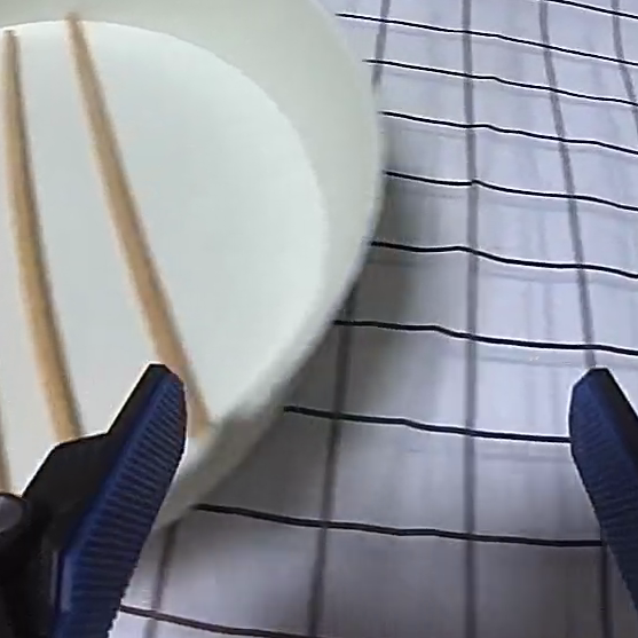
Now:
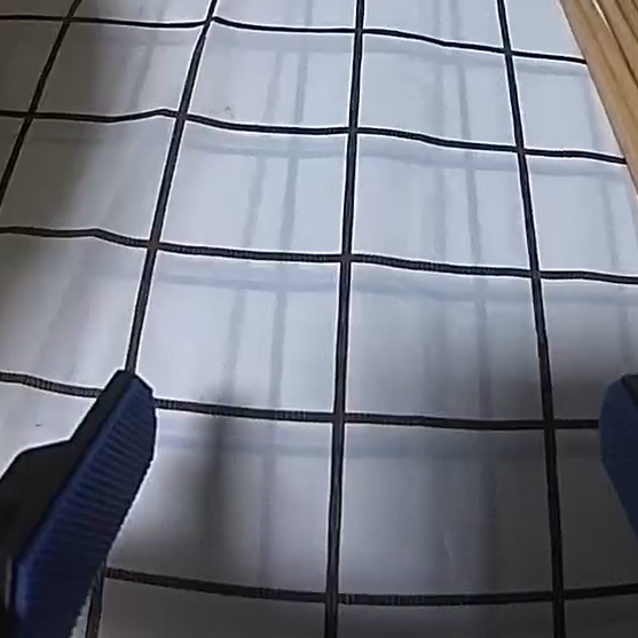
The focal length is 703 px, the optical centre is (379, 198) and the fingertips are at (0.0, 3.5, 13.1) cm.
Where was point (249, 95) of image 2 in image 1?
[511, 243]
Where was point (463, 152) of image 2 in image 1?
out of view
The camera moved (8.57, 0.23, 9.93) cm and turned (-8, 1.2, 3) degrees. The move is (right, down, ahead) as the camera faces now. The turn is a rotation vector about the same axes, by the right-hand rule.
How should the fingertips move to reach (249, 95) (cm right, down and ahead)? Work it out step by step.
Match in image 1: (511, 243)
Lens distortion: small
Corrected for the turn = (511, 243) rotated by (8, -1.2, -3) degrees = (496, 138)
Parallax in x = 496 - 249 = 247 px
Pixels from centre = 496 - 379 = 117 px
Depth = (focal length · move right - pixels from centre · move ahead) / parallax = (703 · 8.57 - 117 · 9.93) / 247 = (6024.71 - 1161.81) / 247 = 4862.9 / 247 = 19.7 cm
Right of the camera = (x - centre x) · depth / focal length = (249 - 379) · 19.7 / 703 = -3.6 cm
Down from the camera = (y - centre y) · depth / focal length = (95 - 198) · 19.7 / 703 = -2.9 cm
Offset = (right, down, depth) - fingertips = (-3.6, -2.9, 19.7) - (0.0, 3.5, 13.1) = (-3.6, -6.4, 6.6) cm
If I closed now, would that point be between the fingertips? no
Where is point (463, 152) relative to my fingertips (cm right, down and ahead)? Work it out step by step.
Match in image 1: out of view, so can't triangulate
Depth by eye ≈ 19.2 cm
Right of the camera = (x - centre x) · depth / focal length = (463 - 379) · 19.2 / 703 = 2.3 cm
Down from the camera = (y - centre y) · depth / focal length = (152 - 198) · 19.2 / 703 = -1.3 cm
Offset = (right, down, depth) - fingertips = (2.3, -1.3, 19.2) - (0.0, 3.5, 13.1) = (2.3, -4.8, 6.1) cm
If I closed now, would that point be between the fingertips? no
